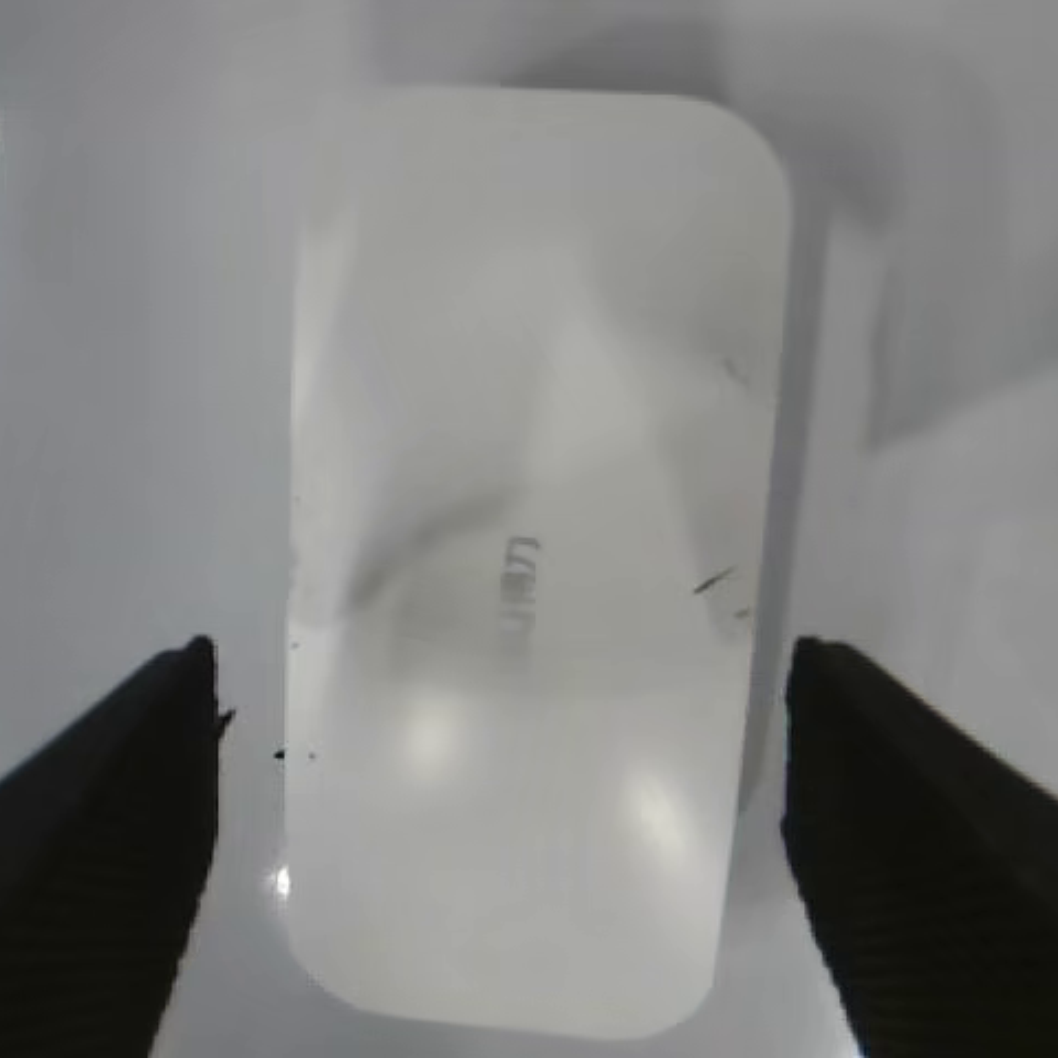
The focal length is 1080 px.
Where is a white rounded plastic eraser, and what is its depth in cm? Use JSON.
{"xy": [541, 303], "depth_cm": 13.3}
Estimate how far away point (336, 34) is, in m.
0.162
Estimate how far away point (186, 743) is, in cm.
10.9
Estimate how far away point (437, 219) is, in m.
0.135
